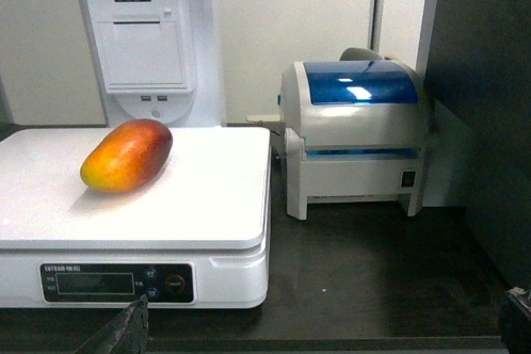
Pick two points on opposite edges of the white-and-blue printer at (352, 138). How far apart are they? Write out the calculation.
Actual span: about 16.6 cm
Endpoints: (285, 141), (427, 135)
Span in the image = sqrt((427 - 285)^2 + (141 - 135)^2) = 142 px
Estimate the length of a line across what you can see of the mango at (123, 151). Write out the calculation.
Actual span: about 5.9 cm
Endpoints: (107, 135), (150, 179)
Span in the image = sqrt((150 - 107)^2 + (179 - 135)^2) = 62 px
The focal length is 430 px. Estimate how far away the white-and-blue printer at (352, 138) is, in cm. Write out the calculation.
Depth = focal length * actual span / span in the image = 430 * 16.6 / 142 = 50.3 cm
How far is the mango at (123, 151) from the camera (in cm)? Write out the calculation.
Depth = focal length * actual span / span in the image = 430 * 5.9 / 62 = 40.9 cm
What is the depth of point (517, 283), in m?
0.427
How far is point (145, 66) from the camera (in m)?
0.594
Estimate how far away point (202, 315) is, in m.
0.405
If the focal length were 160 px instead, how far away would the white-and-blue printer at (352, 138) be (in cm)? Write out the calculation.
Depth = focal length * actual span / span in the image = 160 * 16.6 / 142 = 18.7 cm
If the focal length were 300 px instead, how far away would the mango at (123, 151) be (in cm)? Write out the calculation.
Depth = focal length * actual span / span in the image = 300 * 5.9 / 62 = 28.5 cm
